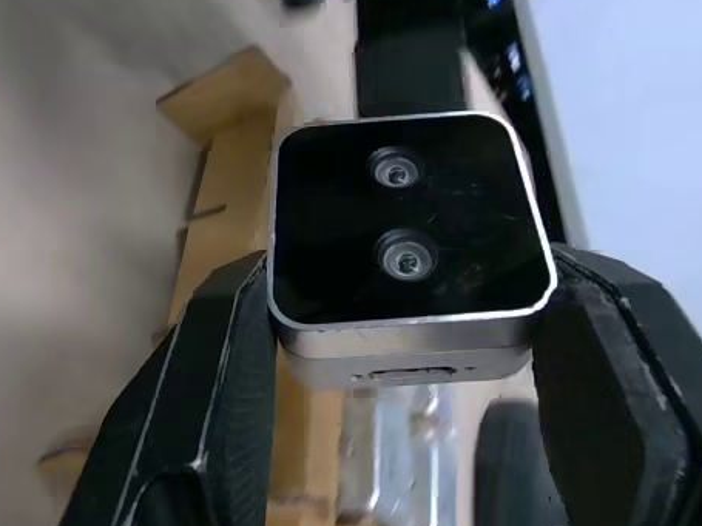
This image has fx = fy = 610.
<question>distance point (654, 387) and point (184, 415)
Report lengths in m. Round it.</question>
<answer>0.05</answer>
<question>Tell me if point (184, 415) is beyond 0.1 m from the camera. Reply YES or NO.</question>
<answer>NO</answer>
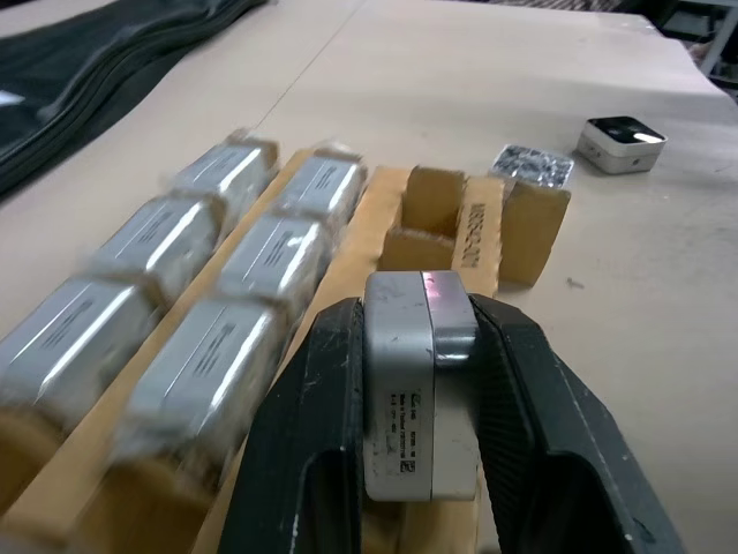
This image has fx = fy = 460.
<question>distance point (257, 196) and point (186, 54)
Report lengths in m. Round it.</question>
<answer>0.31</answer>
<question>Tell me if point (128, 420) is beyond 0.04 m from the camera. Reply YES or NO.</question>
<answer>YES</answer>
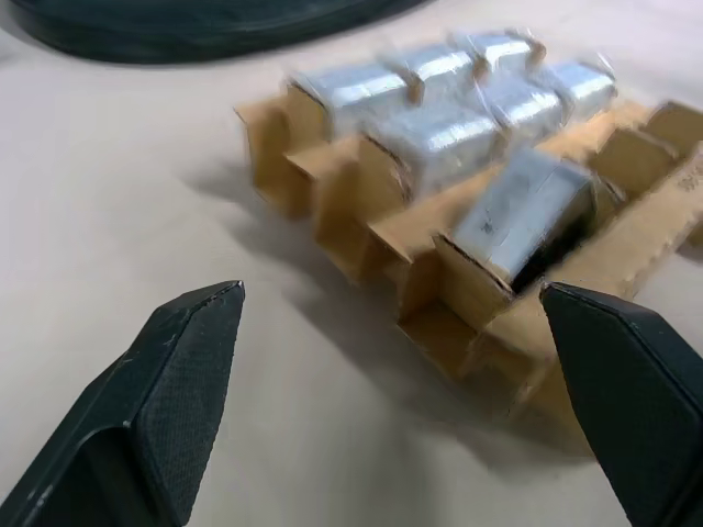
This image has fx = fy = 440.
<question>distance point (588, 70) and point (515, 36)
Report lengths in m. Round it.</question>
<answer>0.04</answer>
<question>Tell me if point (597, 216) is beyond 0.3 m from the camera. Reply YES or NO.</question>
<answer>NO</answer>
